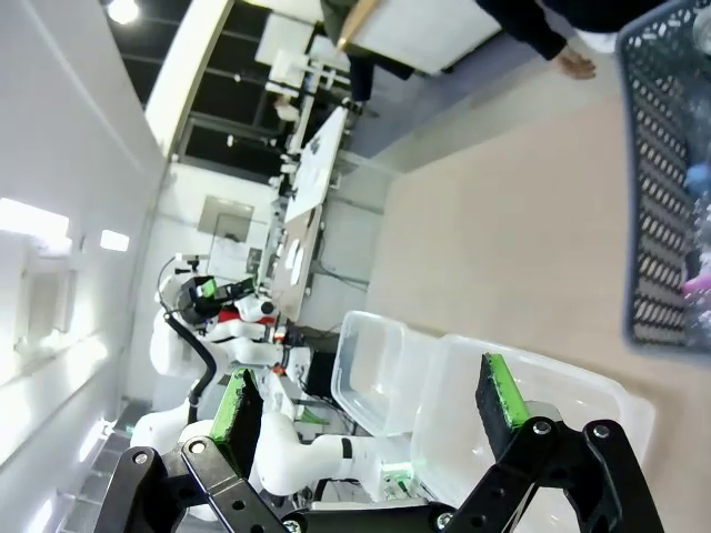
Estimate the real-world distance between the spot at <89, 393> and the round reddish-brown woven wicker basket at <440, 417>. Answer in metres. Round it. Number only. not in view
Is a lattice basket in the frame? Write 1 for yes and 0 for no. 1
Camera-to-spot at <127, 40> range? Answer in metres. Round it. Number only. 4.2
